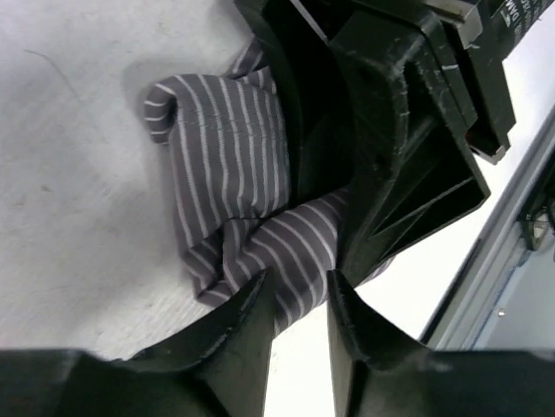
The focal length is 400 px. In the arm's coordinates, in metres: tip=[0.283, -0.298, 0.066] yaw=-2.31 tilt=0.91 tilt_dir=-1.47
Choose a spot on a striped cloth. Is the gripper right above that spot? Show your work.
Striped cloth: at (220, 125)
Where the gripper would land: (283, 267)
Offset right in the picture ≈ -0.014 m
Offset up in the picture ≈ 0.054 m
Picture right, in the arm's axes = (cos(yaw), sin(yaw)) = (cos(-2.31), sin(-2.31)) = (-0.674, -0.739)
Picture up, in the arm's axes = (-sin(yaw), cos(yaw)) = (0.739, -0.674)
Move = offset right * picture right + offset up * picture up = -0.014 * (-0.674, -0.739) + 0.054 * (0.739, -0.674) = (0.049, -0.026) m
Goal = tip + move = (0.283, -0.298) + (0.049, -0.026) = (0.332, -0.324) m
Length of the move = sqrt(0.049^2 + (-0.026)^2) = 0.055 m
Lined up (within 0.02 m)? 0.055 >= 0.02, so no
